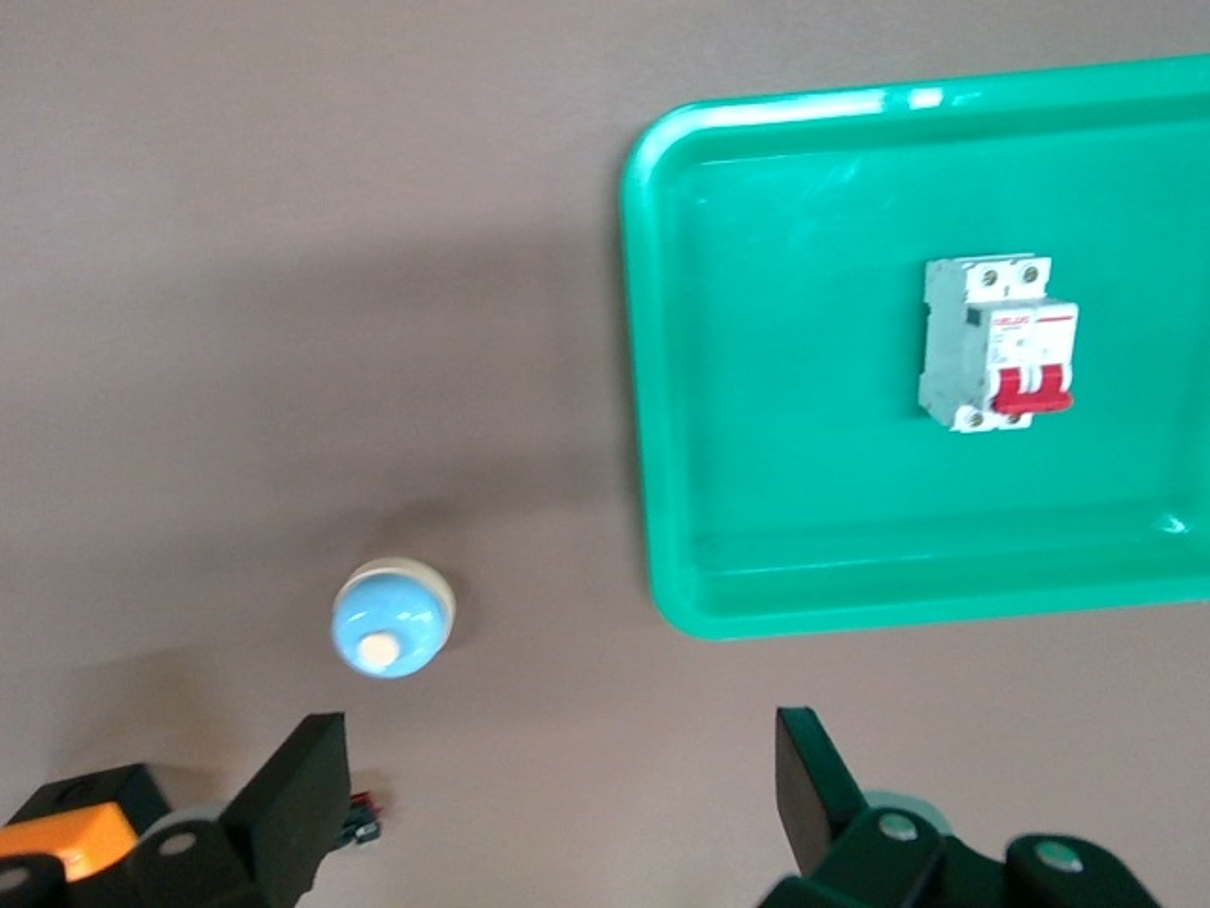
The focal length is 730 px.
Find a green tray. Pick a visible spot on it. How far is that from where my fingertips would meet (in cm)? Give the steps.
Where the fingertips would meet: pixel (561, 723), depth: about 16.4 cm
Green tray: pixel (795, 589), depth: about 39.9 cm
Ahead = object depth - fingertip depth = 39.9 - 16.4 = 23.5 cm
Right of the fingertips: about 11.2 cm
Down from the fingertips: about 1.2 cm
Distance = sqrt(ahead^2 + right^2 + down^2) = sqrt(23.5^2 + 11.2^2 + 1.2^2) = 26.1 cm
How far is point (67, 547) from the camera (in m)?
0.399
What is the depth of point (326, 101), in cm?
32.4
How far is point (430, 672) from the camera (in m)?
0.432
